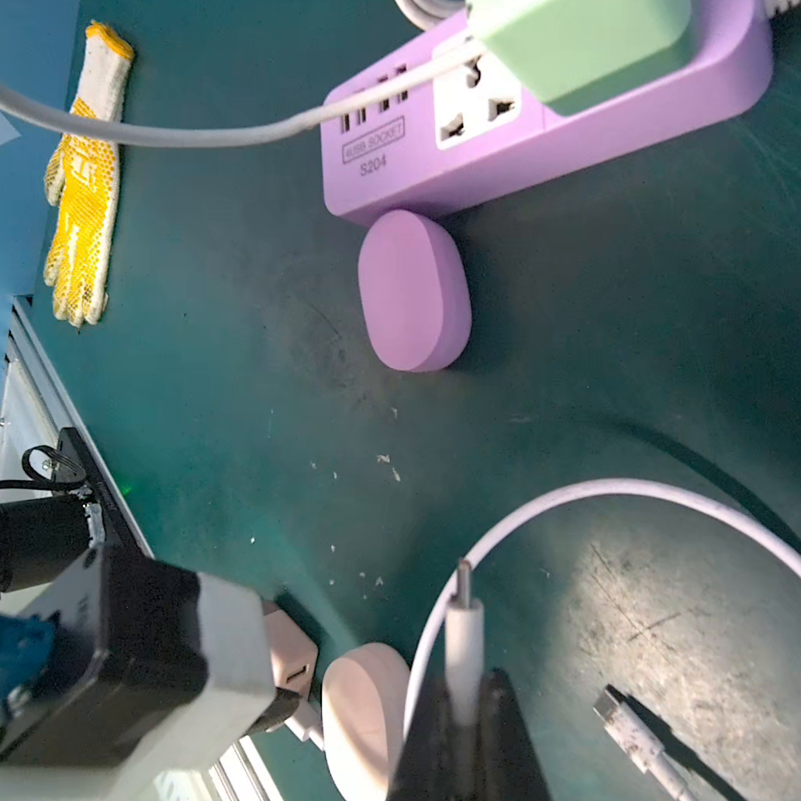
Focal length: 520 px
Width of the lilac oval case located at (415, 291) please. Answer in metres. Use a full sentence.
The estimated width of the lilac oval case located at (415, 291) is 0.045 m.
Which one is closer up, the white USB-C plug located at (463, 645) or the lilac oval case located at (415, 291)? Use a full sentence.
Between the white USB-C plug located at (463, 645) and the lilac oval case located at (415, 291), the one more in the foreground is the white USB-C plug.
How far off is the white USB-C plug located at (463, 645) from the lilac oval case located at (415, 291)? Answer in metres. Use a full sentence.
In the real scene, the lilac oval case located at (415, 291) and the white USB-C plug located at (463, 645) are separated by 0.136 m, point to point.
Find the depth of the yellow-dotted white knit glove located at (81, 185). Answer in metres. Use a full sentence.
The depth of the yellow-dotted white knit glove located at (81, 185) is 0.442 m.
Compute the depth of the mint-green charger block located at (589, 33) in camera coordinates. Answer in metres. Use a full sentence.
In camera coordinates, the mint-green charger block located at (589, 33) has a depth of 0.124 m.
